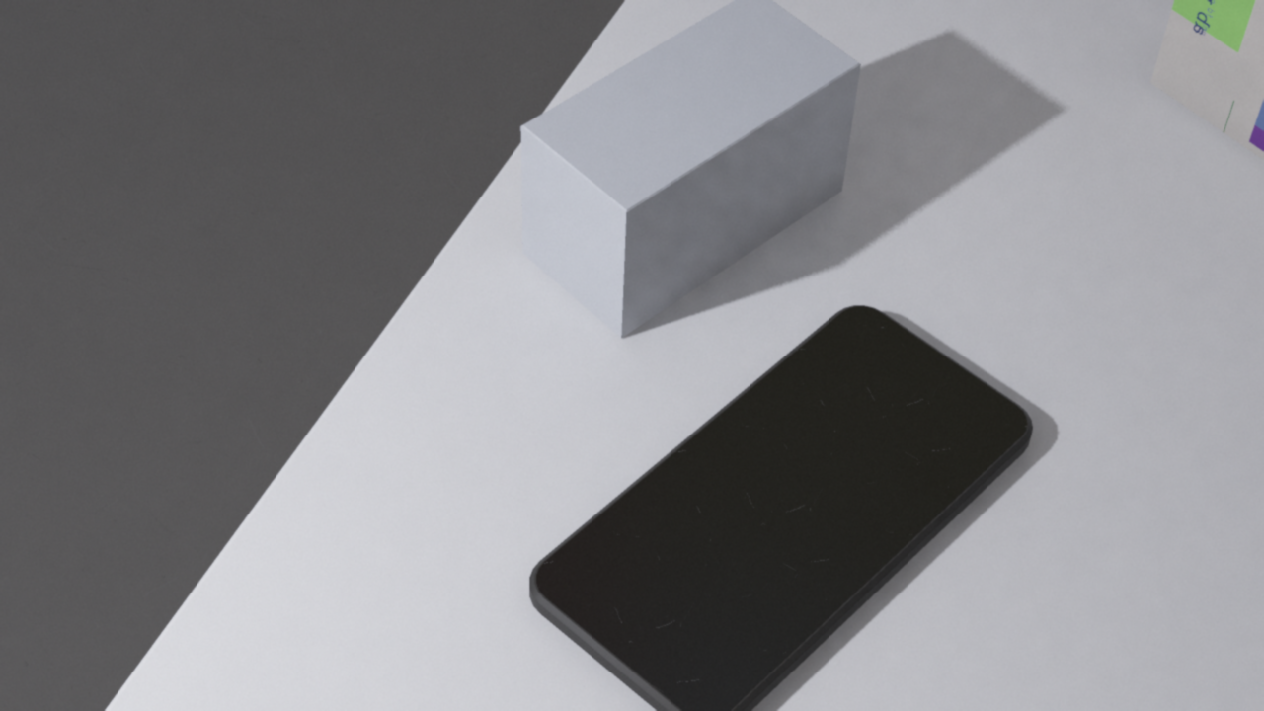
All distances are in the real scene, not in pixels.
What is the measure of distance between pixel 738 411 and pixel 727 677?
9.5cm

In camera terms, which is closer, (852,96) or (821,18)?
(852,96)

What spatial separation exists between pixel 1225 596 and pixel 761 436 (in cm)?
14.4

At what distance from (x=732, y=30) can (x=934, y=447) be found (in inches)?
5.97

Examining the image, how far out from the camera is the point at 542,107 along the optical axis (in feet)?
6.011

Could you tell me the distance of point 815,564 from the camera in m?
0.625

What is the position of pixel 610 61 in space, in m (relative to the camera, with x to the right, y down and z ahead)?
(-0.008, -0.105, 0.773)

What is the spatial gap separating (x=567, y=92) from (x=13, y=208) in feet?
3.562

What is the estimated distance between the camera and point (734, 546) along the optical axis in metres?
0.629

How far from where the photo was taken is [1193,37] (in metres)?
0.745

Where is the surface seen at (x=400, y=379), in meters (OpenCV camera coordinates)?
(-0.072, 0.008, 0.676)

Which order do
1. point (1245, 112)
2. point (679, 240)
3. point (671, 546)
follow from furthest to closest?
point (1245, 112) → point (679, 240) → point (671, 546)

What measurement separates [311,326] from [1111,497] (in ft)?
3.570

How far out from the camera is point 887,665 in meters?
0.614

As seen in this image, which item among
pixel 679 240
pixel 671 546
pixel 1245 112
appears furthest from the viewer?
pixel 1245 112

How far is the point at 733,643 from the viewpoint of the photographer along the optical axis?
23.91 inches

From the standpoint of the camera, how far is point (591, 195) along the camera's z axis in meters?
0.655

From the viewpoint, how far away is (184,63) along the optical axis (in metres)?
1.853

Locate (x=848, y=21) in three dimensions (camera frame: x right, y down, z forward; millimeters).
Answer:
(79, -122, 790)

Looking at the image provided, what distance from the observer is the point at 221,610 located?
2.031ft

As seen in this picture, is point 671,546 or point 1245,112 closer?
point 671,546

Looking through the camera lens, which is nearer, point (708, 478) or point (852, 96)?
point (708, 478)

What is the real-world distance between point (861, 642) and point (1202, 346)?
164mm
